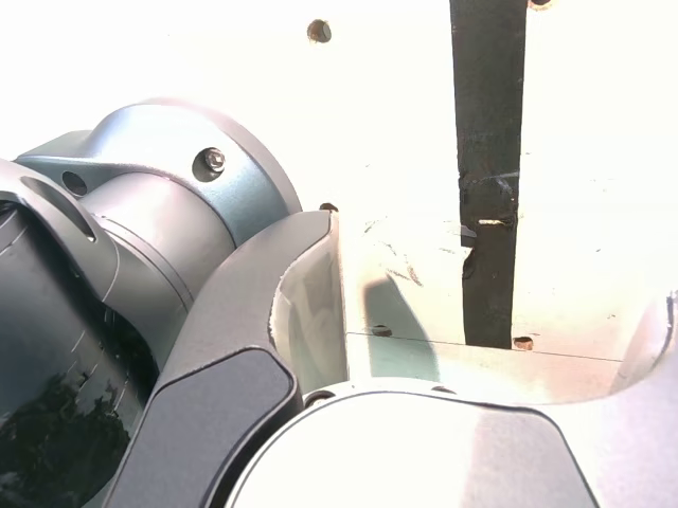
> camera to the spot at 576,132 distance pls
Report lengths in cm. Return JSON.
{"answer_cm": 12.8}
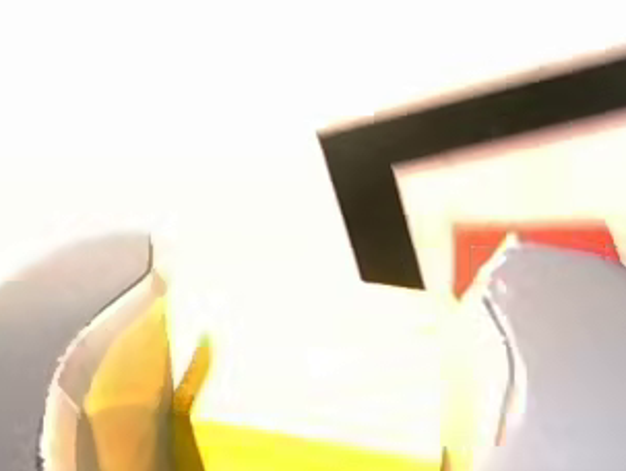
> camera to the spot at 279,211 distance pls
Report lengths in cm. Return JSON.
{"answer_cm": 24.5}
